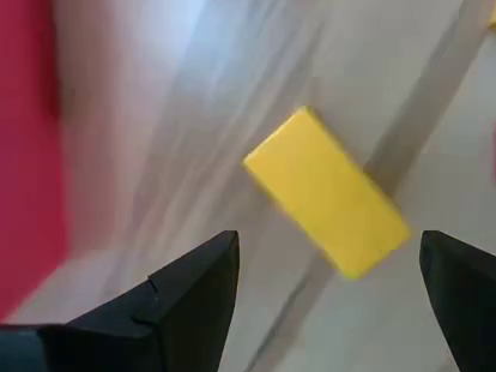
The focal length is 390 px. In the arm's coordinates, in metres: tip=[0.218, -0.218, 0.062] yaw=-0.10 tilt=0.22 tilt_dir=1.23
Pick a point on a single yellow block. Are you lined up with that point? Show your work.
Single yellow block: at (325, 193)
Going straight down, the gripper lands at: (315, 226)
Gap right in the picture ~ 0.004 m
Gap up in the picture ~ 0.011 m
Picture right, in the arm's axes = (cos(yaw), sin(yaw)) = (cos(-0.10), sin(-0.10)) = (0.995, -0.100)
Picture up, in the arm's axes = (-sin(yaw), cos(yaw)) = (0.100, 0.995)
Move = gap right * picture right + gap up * picture up = 0.004 * (0.995, -0.100) + 0.011 * (0.100, 0.995) = (0.005, 0.011) m
Goal = tip + move = (0.218, -0.218) + (0.005, 0.011) = (0.223, -0.207) m
Distance to move = sqrt(0.005**2 + 0.011**2) = 0.012 m
Lined up (within 0.02 m)? 0.012 < 0.02, so yes
